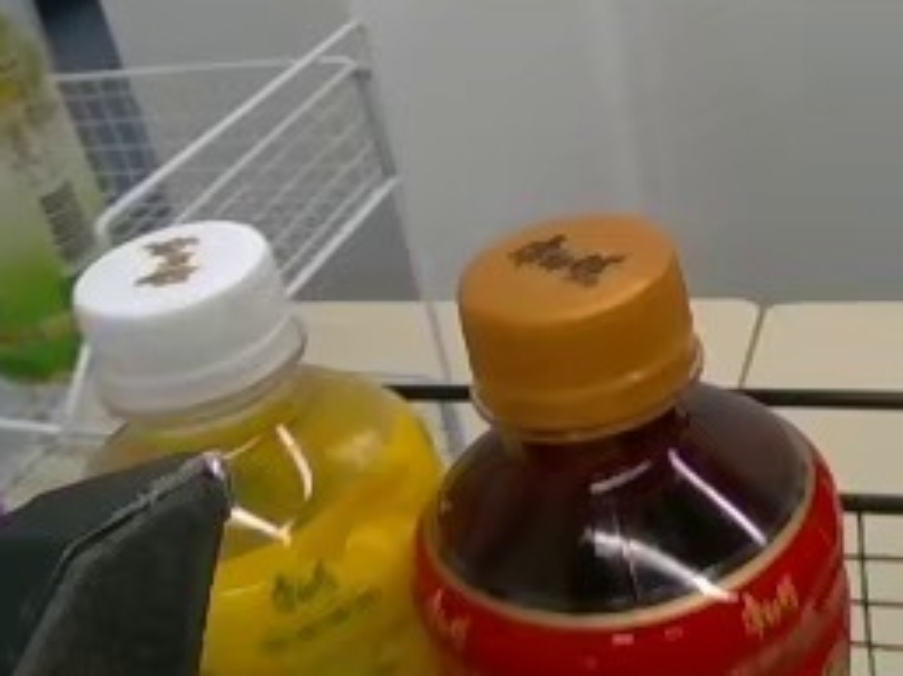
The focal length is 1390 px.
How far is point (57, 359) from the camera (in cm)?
48.3
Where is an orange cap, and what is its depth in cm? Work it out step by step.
Location: (572, 306)
Endpoints: (470, 348), (686, 305)
Size in pixels = √((686 − 470)² + (348 − 305)²) = 220 px
Physical size ≈ 2.9 cm
Distance = focal length × physical size ÷ size in pixels = 1390 × 2.9 ÷ 220 = 18.3 cm
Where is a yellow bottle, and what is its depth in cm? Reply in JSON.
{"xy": [316, 656], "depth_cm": 20.4}
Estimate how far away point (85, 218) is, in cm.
47.2
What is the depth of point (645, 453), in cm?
19.0
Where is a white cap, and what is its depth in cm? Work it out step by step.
Location: (183, 309)
Endpoints: (91, 349), (280, 286)
Size in pixels = √((280 − 91)² + (349 − 286)²) = 199 px
Physical size ≈ 2.8 cm
Distance = focal length × physical size ÷ size in pixels = 1390 × 2.8 ÷ 199 = 19.6 cm
